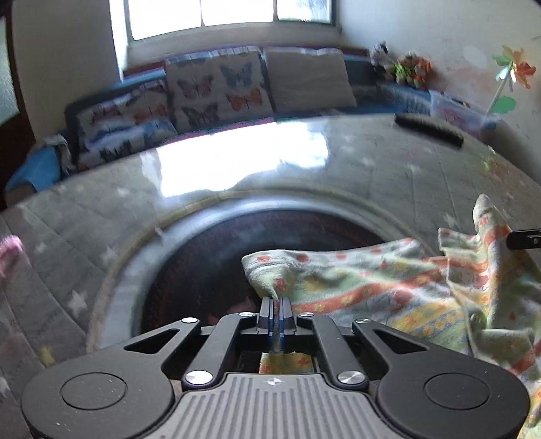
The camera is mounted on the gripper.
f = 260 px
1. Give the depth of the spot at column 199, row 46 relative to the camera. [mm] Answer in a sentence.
Seen from the camera, the spot at column 199, row 46 lies at a depth of 1872 millimetres.
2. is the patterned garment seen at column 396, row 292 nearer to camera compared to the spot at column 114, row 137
Yes.
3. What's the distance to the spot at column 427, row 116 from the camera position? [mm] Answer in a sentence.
The distance between the lens and the spot at column 427, row 116 is 559 millimetres.
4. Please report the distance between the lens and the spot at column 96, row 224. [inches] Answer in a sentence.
From the viewpoint of this photo, the spot at column 96, row 224 is 10.2 inches away.
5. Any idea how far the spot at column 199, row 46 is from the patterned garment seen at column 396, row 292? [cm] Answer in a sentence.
From the spot at column 199, row 46 to the patterned garment seen at column 396, row 292 it is 244.1 centimetres.
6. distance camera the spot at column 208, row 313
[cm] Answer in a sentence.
The spot at column 208, row 313 lies at roughly 17.8 centimetres from the camera.
